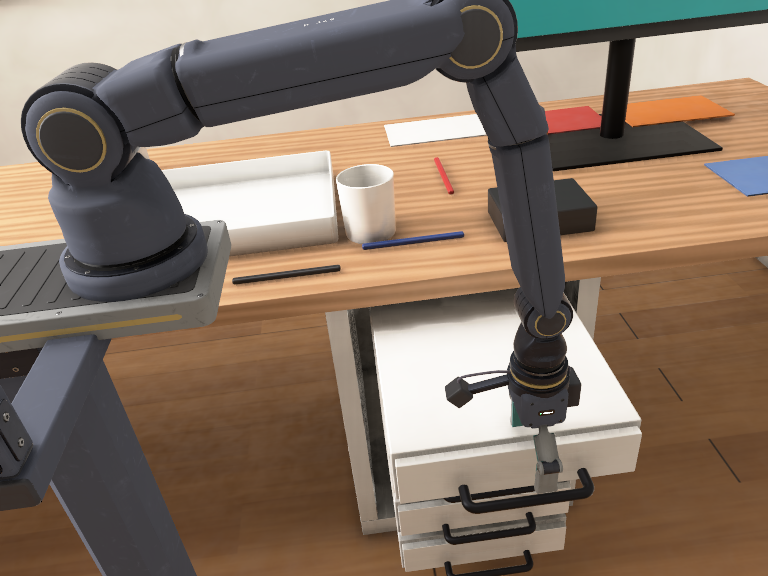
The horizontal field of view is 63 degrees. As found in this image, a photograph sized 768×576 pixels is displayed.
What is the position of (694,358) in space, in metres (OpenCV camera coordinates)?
(0.924, 0.210, 1.872)

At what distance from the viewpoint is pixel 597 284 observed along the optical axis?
114.0 cm

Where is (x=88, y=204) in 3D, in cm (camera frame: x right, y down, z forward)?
(-24.5, -6.9, 52.2)

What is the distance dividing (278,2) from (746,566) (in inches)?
108.11

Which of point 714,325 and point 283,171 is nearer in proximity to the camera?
point 283,171

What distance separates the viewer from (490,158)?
1382mm

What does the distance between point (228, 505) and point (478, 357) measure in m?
0.916

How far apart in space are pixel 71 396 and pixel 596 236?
849mm

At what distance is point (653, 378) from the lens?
5.961 ft

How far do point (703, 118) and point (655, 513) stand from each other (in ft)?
3.001

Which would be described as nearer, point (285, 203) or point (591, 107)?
point (285, 203)

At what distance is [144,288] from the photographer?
0.555 m

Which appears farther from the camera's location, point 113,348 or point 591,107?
point 113,348

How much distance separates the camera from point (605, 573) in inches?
52.85

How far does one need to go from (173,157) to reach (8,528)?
1.016 metres

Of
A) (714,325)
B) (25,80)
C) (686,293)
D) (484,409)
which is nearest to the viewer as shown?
(484,409)

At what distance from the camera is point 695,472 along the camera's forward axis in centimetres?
153.6

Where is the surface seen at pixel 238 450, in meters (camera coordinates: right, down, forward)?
(-0.399, 0.446, 1.725)

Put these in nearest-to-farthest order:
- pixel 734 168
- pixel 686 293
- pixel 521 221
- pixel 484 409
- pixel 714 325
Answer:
pixel 521 221
pixel 484 409
pixel 734 168
pixel 714 325
pixel 686 293

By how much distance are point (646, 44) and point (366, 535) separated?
2.525m

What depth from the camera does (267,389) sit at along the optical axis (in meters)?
1.922

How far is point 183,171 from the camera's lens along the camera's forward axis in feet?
4.423

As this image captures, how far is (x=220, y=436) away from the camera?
177.5 cm
